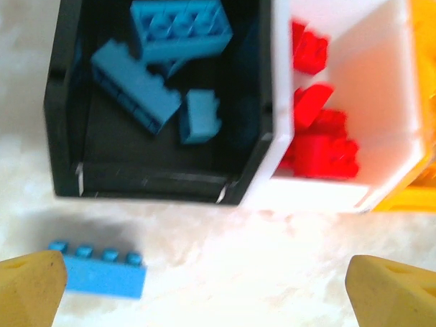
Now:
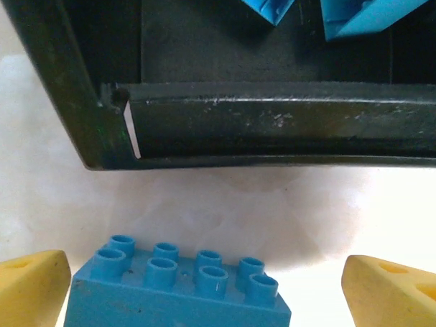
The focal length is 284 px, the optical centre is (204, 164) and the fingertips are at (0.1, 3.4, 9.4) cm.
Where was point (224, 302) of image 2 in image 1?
[114, 264]
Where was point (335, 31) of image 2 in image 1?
[184, 141]
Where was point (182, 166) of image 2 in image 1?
[102, 197]
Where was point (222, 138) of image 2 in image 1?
[120, 186]
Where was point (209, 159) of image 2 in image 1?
[115, 194]
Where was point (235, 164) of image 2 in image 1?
[127, 197]
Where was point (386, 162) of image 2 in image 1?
[194, 202]
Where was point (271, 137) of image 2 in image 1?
[142, 187]
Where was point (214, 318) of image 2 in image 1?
[108, 272]
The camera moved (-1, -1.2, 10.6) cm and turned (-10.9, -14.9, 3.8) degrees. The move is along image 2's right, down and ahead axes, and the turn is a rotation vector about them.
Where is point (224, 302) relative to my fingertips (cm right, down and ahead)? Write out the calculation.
In image 1: (114, 264)
Lens distortion: small
Corrected for the turn = (114, 264) rotated by (10.9, 14.9, -3.8) degrees = (198, 206)
Disparity in y = 206 - 302 = -96 px
Pixels from centre = 206 - 164 = 42 px
Depth = (focal length · move down - pixels from centre · move ahead) / disparity = (284 · (-1.2) - 42 · 10.6) / (-96) = (-340.8 - 445.2) / (-96) = -786 / (-96) = 8.2 cm
Right of the camera = (x - centre x) · depth / focal length = (224 - 204) · 8.2 / 284 = 0.6 cm
Down from the camera = (y - centre y) · depth / focal length = (302 - 164) · 8.2 / 284 = 4.0 cm
From the fingertips = (right, down, depth) - fingertips = (0.6, 4.0, 8.2) - (0.1, 3.4, 9.4) = (0.5, 0.6, -1.2) cm
If I closed now, would that point be between the fingertips? yes
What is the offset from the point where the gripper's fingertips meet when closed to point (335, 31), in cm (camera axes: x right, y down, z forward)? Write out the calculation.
In image 1: (184, 141)
Lens distortion: small
Corrected for the turn = (184, 141) rotated by (10.9, 14.9, -3.8) degrees = (256, 83)
Disparity in x = 256 - 335 = -79 px
Pixels from centre = 256 - 204 = 52 px
Depth = (focal length · move right - pixels from centre · move ahead) / disparity = (284 · (-1) - 52 · 10.6) / (-79) = (-284 - 551.2) / (-79) = -835.2 / (-79) = 10.6 cm
Right of the camera = (x - centre x) · depth / focal length = (335 - 204) · 10.6 / 284 = 4.9 cm
Down from the camera = (y - centre y) · depth / focal length = (31 - 164) · 10.6 / 284 = -5.0 cm
From the fingertips = (right, down, depth) - fingertips = (4.9, -5.0, 10.6) - (0.1, 3.4, 9.4) = (4.8, -8.4, 1.2) cm
If I closed now, would that point be between the fingertips? no
